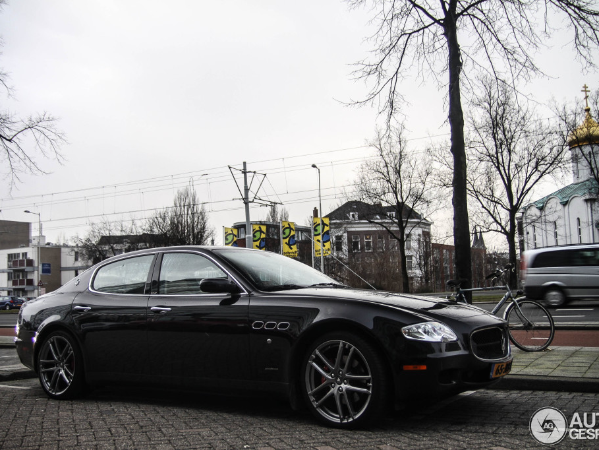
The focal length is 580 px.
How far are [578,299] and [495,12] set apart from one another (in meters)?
12.0

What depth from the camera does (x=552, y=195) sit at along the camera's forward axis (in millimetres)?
65581

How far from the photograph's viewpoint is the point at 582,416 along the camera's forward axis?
4418mm

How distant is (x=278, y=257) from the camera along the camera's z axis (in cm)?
578

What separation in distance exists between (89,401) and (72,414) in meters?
0.60

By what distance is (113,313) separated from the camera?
5461 mm

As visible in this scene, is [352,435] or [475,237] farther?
[475,237]

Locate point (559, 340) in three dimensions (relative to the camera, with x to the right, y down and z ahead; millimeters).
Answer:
(4397, 1960, 9869)

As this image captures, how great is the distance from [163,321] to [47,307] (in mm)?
1776

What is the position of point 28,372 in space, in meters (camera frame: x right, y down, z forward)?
(-3.41, 1.86, 7.22)

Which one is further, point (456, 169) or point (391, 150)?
point (391, 150)

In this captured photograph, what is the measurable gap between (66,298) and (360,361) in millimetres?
3405

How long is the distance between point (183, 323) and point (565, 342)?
23.7 ft

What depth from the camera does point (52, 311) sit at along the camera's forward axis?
5982 mm

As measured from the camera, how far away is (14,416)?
4910 millimetres

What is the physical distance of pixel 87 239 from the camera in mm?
65640

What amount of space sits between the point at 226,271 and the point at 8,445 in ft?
6.79

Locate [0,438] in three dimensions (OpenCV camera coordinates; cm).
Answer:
(-216, 154, 414)

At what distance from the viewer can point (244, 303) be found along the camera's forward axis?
472 centimetres

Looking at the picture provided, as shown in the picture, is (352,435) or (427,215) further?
(427,215)

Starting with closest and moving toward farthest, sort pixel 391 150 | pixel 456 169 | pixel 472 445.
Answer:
pixel 472 445
pixel 456 169
pixel 391 150

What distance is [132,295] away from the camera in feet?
18.0

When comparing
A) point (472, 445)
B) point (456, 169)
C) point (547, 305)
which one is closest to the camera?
point (472, 445)
